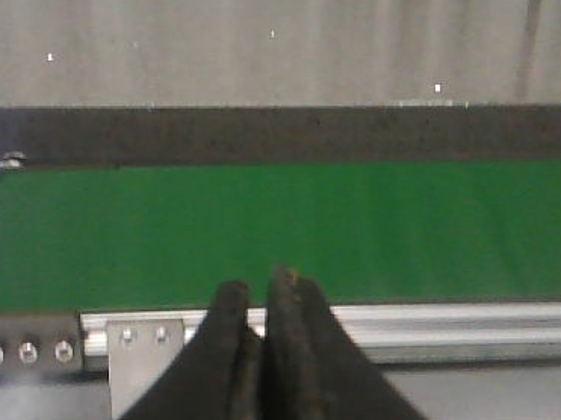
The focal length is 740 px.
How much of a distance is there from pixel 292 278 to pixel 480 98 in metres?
0.434

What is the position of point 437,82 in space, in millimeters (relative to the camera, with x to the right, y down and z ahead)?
(117, -95, 550)

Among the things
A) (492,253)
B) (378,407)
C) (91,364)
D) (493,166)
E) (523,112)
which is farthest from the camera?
(523,112)

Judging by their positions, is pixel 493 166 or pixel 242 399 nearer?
pixel 242 399

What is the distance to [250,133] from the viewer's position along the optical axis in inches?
20.06

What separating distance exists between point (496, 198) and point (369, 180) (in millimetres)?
75

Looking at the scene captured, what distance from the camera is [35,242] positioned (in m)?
0.383

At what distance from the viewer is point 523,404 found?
1.278 ft

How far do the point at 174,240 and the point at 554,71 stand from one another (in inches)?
13.94

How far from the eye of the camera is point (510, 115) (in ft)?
1.693

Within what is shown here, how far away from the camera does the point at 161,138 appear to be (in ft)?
1.661

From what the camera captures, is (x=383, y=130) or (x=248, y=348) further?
(x=383, y=130)

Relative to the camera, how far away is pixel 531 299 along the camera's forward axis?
0.348 metres

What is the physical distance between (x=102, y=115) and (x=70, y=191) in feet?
0.263

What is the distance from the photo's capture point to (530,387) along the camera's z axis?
399 millimetres

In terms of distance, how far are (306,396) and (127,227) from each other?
32.5 centimetres

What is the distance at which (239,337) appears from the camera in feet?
0.337

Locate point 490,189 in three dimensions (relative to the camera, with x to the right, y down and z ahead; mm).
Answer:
(126, -12, 446)

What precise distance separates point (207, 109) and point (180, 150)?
0.036 m

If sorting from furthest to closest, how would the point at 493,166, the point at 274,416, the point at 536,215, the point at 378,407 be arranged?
the point at 493,166 → the point at 536,215 → the point at 274,416 → the point at 378,407

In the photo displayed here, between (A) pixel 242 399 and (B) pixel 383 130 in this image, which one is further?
(B) pixel 383 130

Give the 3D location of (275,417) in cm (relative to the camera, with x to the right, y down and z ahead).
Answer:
(-0.1, 2.8, 10.3)

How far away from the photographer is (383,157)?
0.526m
